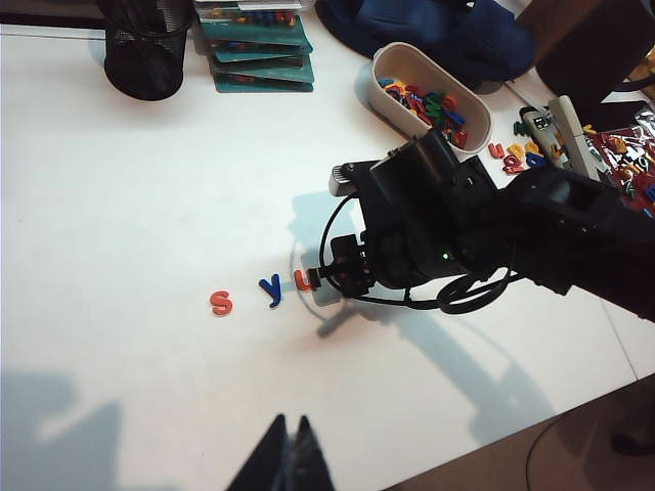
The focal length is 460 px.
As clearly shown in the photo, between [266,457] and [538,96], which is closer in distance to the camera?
[266,457]

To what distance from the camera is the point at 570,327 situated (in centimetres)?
62.4

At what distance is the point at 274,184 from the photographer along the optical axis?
546mm

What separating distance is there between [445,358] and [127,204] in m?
0.385

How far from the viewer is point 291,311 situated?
0.493 meters

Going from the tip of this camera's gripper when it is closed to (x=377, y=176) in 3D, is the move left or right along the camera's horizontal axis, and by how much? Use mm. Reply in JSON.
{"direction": "right", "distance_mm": 39}

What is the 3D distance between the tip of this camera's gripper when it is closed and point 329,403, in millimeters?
392

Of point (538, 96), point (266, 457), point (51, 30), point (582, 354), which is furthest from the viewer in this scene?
point (538, 96)

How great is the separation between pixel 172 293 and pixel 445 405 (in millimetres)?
315

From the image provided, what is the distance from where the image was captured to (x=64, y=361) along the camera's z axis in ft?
1.319

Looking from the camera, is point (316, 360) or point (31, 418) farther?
point (316, 360)

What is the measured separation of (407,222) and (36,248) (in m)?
0.340

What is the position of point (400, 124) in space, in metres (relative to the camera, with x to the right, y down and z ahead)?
(0.088, -0.168, 0.637)

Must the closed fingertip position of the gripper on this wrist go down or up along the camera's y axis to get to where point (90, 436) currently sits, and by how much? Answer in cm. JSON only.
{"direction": "down", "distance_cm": 12.0}

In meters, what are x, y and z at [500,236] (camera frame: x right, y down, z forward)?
(0.103, -0.006, 0.291)

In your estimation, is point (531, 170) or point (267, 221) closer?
point (531, 170)

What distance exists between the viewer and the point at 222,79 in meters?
0.575

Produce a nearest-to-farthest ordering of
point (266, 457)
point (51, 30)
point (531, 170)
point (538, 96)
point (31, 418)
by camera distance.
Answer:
point (266, 457)
point (531, 170)
point (31, 418)
point (51, 30)
point (538, 96)

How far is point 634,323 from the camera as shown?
0.669 meters

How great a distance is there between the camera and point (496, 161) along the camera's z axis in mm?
701

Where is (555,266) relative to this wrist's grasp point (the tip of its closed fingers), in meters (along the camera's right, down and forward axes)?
(0.139, -0.026, 0.182)

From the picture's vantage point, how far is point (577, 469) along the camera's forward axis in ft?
4.422

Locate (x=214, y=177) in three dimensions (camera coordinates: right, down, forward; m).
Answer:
(-0.137, -0.078, 0.522)

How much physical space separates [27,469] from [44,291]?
0.481 feet

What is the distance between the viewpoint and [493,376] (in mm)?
551

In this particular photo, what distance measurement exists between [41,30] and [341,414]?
0.528m

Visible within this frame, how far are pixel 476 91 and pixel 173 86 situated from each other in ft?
1.533
